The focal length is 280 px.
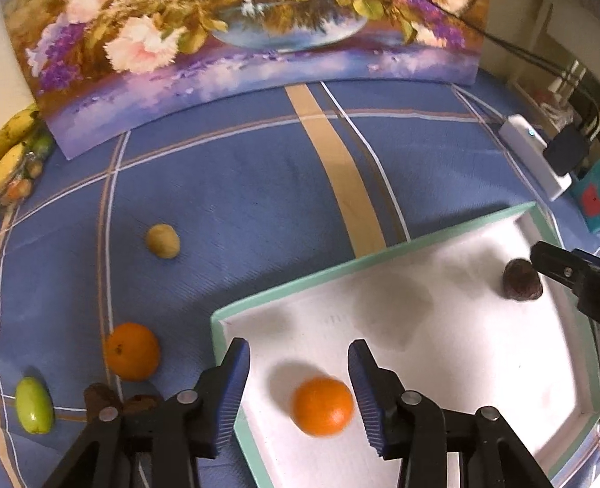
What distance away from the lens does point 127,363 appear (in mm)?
131

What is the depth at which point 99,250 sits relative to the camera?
18.9cm

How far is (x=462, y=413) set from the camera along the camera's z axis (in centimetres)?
6.4

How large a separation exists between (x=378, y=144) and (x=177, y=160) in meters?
0.18

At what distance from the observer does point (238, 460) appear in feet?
0.42

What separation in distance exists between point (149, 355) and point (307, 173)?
0.575 feet

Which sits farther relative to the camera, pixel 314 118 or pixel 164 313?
pixel 314 118

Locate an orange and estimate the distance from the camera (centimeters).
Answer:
(324,406), 12.2 centimeters

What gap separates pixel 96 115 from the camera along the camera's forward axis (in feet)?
0.74

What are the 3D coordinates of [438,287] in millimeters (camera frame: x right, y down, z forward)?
(100, 29, 178)

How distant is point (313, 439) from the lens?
0.443ft

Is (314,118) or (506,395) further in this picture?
(314,118)

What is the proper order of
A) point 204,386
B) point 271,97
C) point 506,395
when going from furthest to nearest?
point 271,97
point 506,395
point 204,386

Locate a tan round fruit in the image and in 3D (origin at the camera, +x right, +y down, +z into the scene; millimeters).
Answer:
[162, 241], at (-95, -4, 173)

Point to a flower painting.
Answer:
[247,25]

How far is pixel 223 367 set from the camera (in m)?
0.09

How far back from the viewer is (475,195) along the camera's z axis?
0.21m

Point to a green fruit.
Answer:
[34,405]

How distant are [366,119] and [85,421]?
0.37m

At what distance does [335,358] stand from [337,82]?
0.967 feet

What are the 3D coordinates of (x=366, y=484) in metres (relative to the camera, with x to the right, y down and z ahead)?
(0.044, 0.150, 0.120)
